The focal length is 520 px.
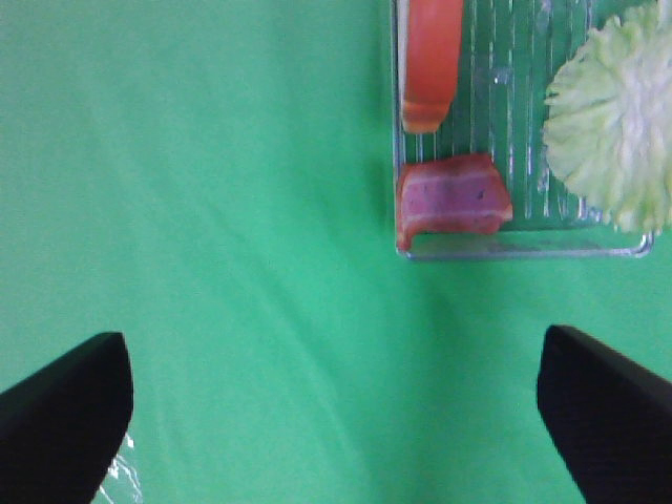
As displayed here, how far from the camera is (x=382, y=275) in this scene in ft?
1.108

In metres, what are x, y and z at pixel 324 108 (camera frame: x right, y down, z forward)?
(-0.006, -0.075, 0.325)

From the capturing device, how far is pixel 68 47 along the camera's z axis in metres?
0.329

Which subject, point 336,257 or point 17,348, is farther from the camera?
point 17,348

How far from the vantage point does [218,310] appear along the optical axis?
1.144 feet

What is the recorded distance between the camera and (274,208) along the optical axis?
33.6 cm

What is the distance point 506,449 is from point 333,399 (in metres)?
0.121

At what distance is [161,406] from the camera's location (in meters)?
0.363

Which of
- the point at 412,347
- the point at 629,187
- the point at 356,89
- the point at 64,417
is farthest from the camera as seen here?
the point at 412,347

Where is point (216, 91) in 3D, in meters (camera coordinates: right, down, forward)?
(-0.074, -0.086, 0.327)

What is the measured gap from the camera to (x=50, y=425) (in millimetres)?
89

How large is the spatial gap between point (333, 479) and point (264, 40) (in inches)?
11.65

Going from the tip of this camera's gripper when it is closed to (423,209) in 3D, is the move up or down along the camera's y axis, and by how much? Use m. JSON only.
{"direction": "up", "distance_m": 0.044}

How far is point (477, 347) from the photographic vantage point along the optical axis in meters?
0.341

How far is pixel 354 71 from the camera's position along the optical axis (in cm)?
32.0

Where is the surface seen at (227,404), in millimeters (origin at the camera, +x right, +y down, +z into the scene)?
(-73, 121, 359)

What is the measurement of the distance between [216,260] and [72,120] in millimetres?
128

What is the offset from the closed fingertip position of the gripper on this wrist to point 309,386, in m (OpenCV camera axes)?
(-0.017, 0.076, 0.232)

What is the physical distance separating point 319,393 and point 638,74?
0.878 ft

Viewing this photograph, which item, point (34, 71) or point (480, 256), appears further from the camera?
point (34, 71)

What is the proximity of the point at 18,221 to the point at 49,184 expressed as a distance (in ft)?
0.113

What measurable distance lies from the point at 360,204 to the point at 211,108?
0.112 m

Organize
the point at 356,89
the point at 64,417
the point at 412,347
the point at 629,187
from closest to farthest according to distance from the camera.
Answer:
1. the point at 64,417
2. the point at 629,187
3. the point at 356,89
4. the point at 412,347

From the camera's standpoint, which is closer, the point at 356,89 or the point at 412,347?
the point at 356,89

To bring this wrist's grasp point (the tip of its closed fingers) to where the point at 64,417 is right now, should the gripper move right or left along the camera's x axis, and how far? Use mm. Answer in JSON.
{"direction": "left", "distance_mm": 48}

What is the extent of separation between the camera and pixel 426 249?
0.295m

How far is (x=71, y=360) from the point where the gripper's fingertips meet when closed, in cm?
5.5
